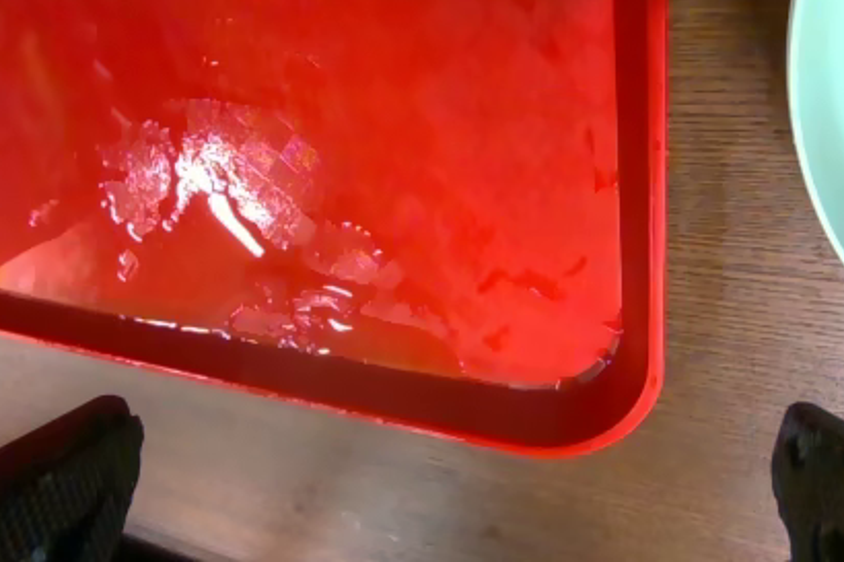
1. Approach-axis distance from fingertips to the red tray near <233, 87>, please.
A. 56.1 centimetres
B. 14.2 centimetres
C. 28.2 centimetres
B. 14.2 centimetres
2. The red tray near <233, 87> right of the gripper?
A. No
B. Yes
A. No
